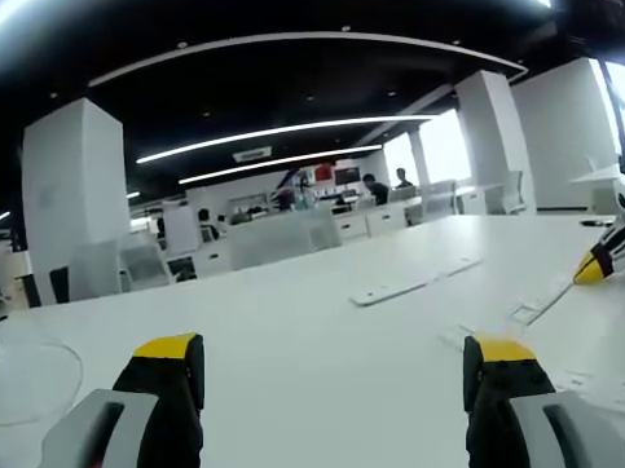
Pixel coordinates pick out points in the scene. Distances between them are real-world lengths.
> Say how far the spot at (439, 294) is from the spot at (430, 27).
roughly 341.5 centimeters
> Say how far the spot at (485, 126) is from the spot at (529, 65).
roughly 161.4 centimeters
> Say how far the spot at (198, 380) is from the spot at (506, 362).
roughly 11.5 centimeters
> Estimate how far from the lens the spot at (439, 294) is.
About 45.2 centimeters.
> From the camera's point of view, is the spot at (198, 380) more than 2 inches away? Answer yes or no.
Yes.
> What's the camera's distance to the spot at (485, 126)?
Close to 339.9 centimeters.
